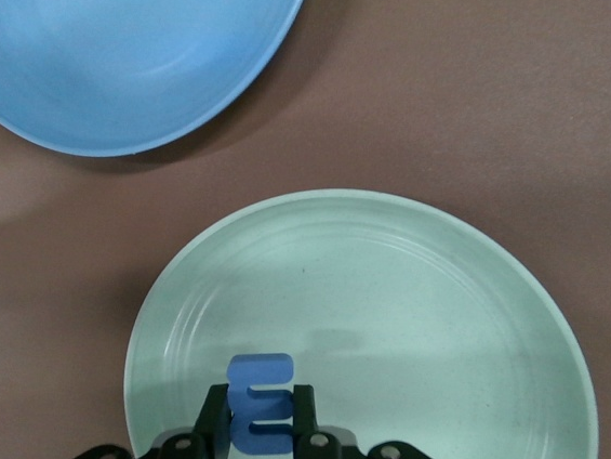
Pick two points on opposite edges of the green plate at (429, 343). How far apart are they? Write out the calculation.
Physical span: about 18.9 cm
Edges: (143, 306), (587, 373)
Span in the image = sqrt((587 - 143)^2 + (373 - 306)^2) = 449 px
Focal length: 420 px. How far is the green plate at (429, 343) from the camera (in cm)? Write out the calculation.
Depth = focal length * physical span / span in the image = 420 * 18.9 / 449 = 17.7 cm
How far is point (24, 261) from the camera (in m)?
0.23
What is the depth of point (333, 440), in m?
0.12
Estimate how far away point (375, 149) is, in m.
0.19
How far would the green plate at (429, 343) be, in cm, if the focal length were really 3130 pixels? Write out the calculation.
Depth = focal length * physical span / span in the image = 3130 * 18.9 / 449 = 131.8 cm
